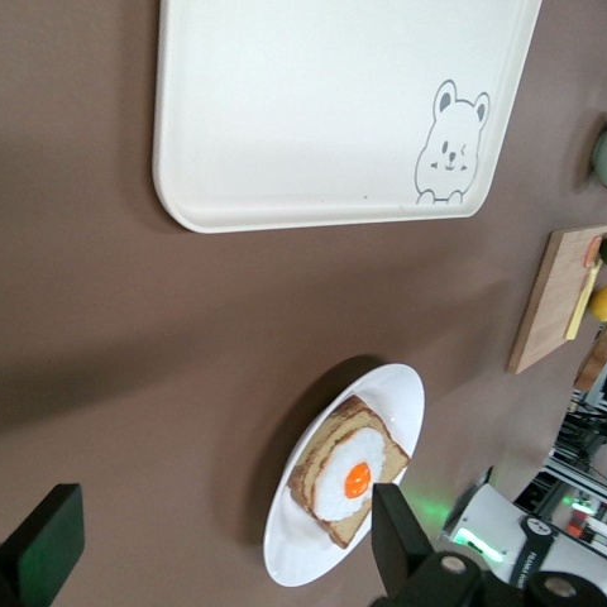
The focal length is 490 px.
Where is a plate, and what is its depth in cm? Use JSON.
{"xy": [301, 553], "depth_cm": 45.3}
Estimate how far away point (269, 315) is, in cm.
33.5
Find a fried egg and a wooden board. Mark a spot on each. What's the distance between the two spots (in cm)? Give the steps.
Fried egg: at (352, 468), depth: about 43.4 cm
Wooden board: at (563, 271), depth: about 78.4 cm
Difference in the image plane: about 45.6 cm
Depth difference = 78.4 - 43.4 = 35.0 cm
Distance = sqrt(difference in the image plane^2 + depth difference^2) = sqrt(45.6^2 + 35.0^2) = 57.5 cm
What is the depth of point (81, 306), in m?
0.234
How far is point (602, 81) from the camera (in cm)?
64.7
